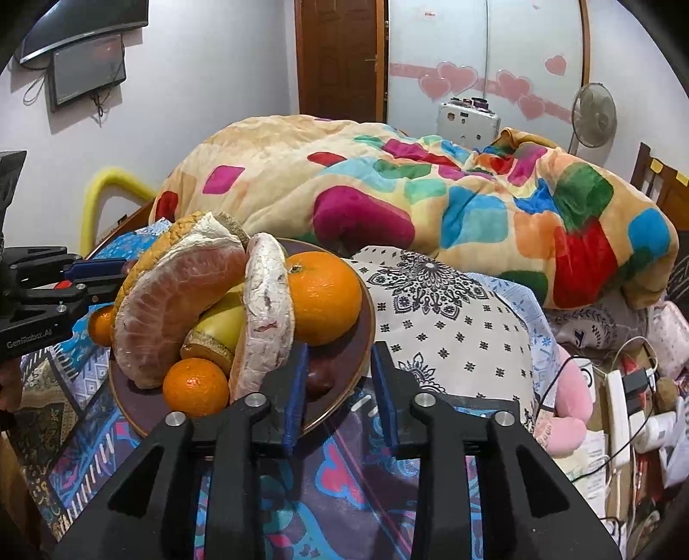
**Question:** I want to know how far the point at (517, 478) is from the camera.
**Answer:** about 1.6in

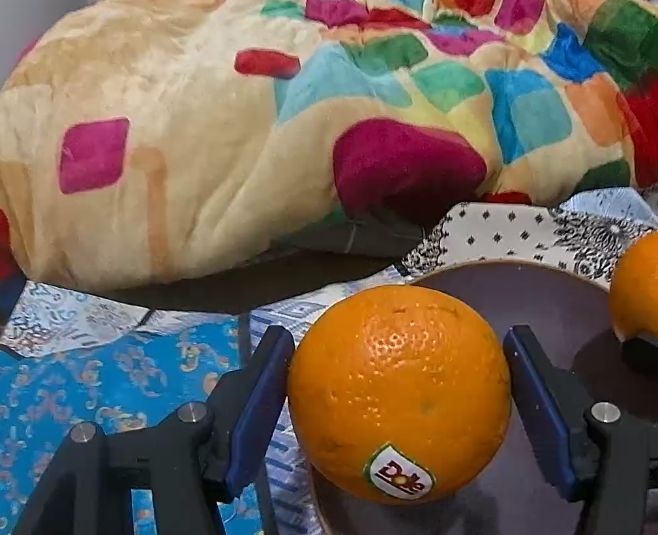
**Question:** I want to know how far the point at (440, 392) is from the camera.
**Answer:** about 3.5in

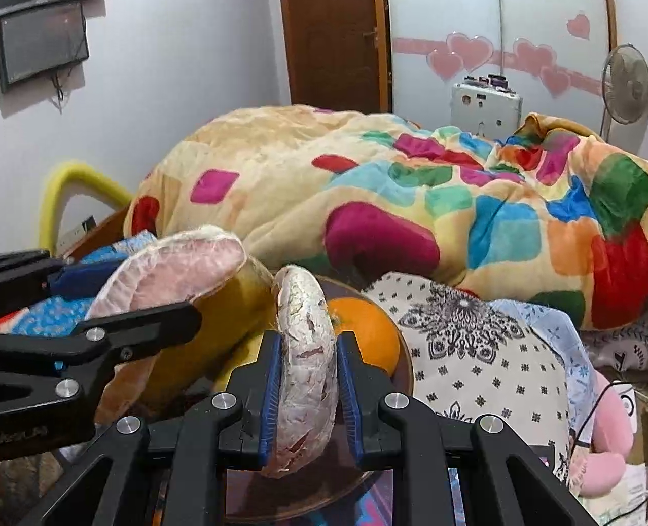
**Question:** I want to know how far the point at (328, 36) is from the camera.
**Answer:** about 81.2in

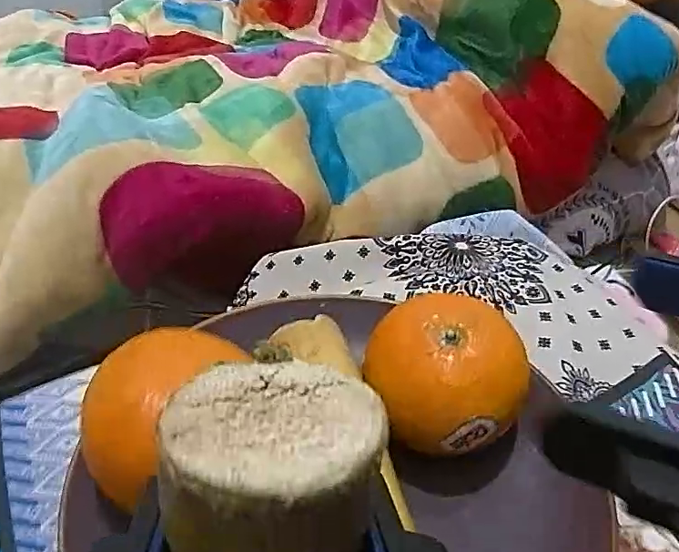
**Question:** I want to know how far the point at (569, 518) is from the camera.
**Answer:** about 7.0in

